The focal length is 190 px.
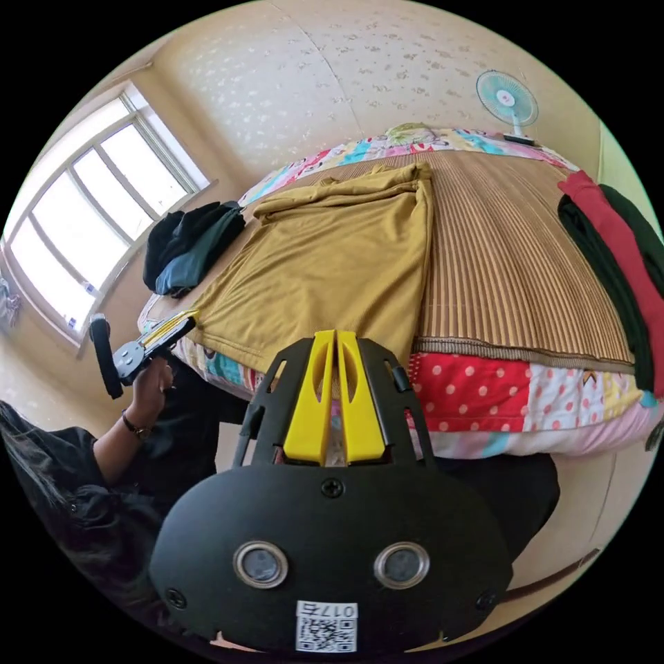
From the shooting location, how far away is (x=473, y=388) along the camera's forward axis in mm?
181

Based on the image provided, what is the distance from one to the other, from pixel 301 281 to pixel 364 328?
18.0 centimetres

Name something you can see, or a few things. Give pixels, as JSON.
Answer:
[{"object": "striped bed mat", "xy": [511, 254]}]

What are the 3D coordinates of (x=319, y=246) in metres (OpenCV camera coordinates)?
(-0.028, -0.208, 0.408)

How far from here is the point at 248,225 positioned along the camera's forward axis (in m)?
0.749

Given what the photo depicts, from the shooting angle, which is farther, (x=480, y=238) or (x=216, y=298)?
(x=216, y=298)

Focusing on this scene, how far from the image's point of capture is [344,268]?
33.9cm

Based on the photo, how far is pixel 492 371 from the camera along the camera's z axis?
0.570 feet

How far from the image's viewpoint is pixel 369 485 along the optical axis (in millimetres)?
45

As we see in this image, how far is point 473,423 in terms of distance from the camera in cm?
17.8

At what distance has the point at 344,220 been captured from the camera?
16.90 inches

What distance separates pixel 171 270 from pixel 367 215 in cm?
70.1

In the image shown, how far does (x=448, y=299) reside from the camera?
23.7cm

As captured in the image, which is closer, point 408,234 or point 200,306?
point 408,234

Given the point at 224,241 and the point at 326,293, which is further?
the point at 224,241

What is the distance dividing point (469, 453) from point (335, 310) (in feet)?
0.900

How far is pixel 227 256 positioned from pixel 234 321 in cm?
39.4

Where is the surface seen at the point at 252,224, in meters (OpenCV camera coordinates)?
(-0.347, -0.500, 0.724)
